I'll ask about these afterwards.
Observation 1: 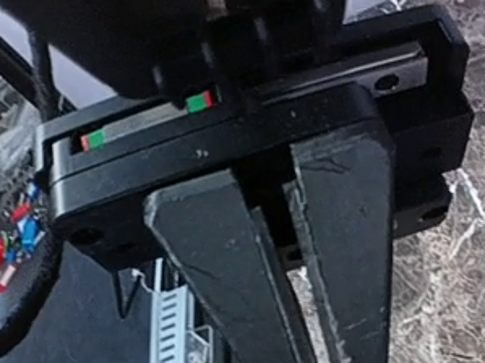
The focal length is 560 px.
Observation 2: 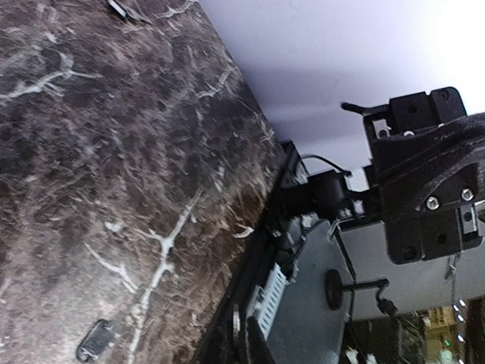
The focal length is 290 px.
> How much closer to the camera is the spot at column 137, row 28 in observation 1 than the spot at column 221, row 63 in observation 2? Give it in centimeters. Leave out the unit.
46.6
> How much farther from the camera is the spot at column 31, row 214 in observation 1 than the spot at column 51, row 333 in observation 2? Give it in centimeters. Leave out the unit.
60.5
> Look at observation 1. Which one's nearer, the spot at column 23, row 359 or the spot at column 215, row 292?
spot at column 215, row 292
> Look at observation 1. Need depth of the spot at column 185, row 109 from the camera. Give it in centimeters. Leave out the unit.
11.6
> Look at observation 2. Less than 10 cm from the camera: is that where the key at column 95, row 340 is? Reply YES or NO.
NO
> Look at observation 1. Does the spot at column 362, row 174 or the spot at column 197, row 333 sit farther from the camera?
spot at column 197, row 333
